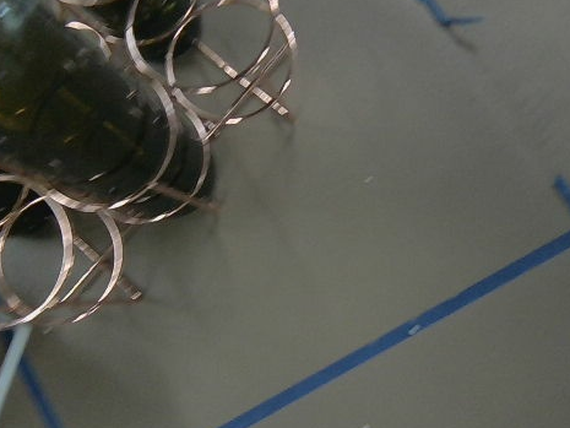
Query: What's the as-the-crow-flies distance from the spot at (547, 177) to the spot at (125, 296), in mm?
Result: about 310 mm
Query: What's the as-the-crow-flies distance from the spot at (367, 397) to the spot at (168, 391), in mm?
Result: about 140 mm
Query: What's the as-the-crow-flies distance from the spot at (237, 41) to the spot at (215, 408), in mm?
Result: about 271 mm
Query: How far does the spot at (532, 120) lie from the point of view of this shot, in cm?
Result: about 38.9 cm
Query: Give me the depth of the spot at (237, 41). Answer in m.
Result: about 0.436 m
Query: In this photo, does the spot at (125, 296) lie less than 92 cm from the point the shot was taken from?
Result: yes
